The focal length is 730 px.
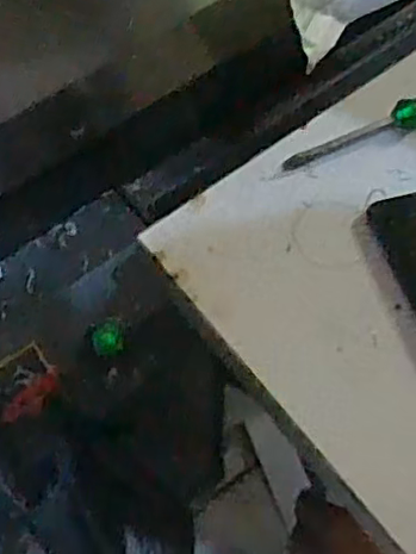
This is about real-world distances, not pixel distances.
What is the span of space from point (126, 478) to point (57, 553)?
7.3 cm

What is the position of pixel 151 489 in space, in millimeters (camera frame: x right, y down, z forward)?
(-46, 164, 610)

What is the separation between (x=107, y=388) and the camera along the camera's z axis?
0.601 metres

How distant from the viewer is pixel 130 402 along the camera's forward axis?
60.8 cm

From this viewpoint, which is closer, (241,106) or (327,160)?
(327,160)

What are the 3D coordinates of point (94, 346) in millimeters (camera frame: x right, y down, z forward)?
(-90, 54, 586)

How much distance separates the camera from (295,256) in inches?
17.80

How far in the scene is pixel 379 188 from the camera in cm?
47.2

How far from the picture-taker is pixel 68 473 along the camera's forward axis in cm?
58.7

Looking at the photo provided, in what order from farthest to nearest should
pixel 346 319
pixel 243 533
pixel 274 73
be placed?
pixel 243 533
pixel 274 73
pixel 346 319

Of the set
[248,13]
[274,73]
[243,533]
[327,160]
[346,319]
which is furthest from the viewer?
[243,533]

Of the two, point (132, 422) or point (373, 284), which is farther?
point (132, 422)

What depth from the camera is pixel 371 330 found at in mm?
430

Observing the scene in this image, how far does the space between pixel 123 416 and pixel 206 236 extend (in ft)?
0.705

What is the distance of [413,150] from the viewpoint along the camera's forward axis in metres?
0.486

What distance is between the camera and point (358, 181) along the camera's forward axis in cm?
47.5

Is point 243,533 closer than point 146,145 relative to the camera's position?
No

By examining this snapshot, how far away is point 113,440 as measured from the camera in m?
0.604

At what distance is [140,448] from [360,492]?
0.824 ft

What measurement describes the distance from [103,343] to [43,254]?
8.9 centimetres

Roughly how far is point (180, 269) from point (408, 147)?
0.175 meters

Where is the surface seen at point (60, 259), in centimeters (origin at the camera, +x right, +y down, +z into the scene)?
(-12.3, -1.5, 60.1)

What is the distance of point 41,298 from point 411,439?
1.013 ft
